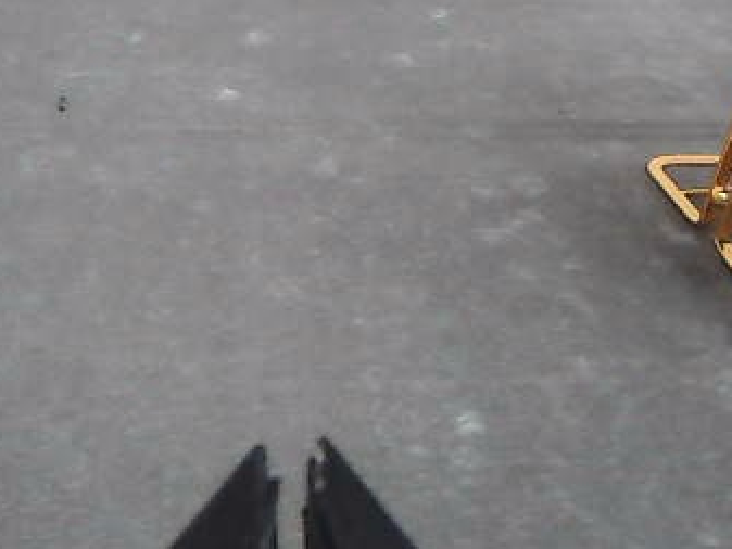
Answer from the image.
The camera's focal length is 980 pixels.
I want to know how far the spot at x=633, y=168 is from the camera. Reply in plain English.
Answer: 437 mm.
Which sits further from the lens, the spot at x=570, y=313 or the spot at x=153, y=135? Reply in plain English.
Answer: The farther one is the spot at x=153, y=135.
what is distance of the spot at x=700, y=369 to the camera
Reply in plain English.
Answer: Estimated at 329 mm.
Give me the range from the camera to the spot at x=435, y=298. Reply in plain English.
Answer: Somewhere near 349 mm.
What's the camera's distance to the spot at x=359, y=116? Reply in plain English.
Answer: Estimated at 461 mm.
